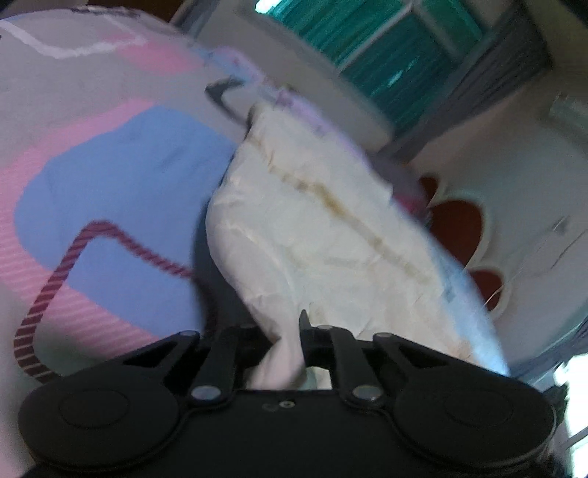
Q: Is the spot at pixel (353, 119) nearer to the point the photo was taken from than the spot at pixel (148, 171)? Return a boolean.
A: false
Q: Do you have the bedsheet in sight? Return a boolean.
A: true
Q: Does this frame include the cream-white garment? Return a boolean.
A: true
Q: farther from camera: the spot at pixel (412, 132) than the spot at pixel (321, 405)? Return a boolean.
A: true
